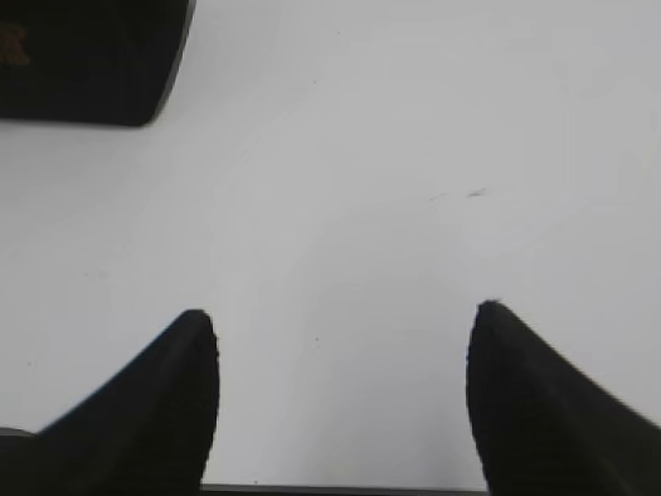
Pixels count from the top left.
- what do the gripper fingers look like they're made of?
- They look like dark plastic or rubber, though it's hard to be sure from this blurry view.
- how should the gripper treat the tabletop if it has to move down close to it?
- Come down slowly and stop before the fingertips press or scrape on it.
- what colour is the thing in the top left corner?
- It's mostly black or very dark.
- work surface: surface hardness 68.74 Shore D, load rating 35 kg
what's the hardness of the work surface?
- 68.74 Shore D
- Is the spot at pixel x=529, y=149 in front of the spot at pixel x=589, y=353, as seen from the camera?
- no
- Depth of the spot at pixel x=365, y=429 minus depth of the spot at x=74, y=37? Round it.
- approximately -7 cm
